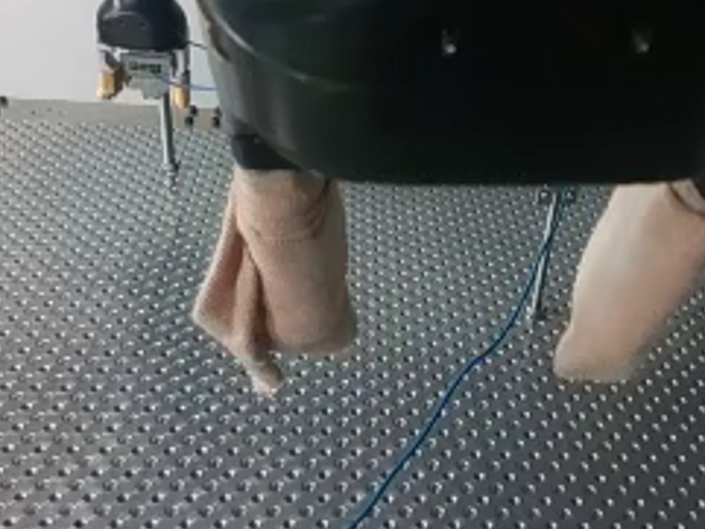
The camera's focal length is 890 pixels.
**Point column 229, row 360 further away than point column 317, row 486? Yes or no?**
Yes

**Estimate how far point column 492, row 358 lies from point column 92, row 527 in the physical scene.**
0.308 meters

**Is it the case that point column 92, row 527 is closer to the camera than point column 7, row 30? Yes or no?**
Yes

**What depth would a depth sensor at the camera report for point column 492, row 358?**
0.676 meters

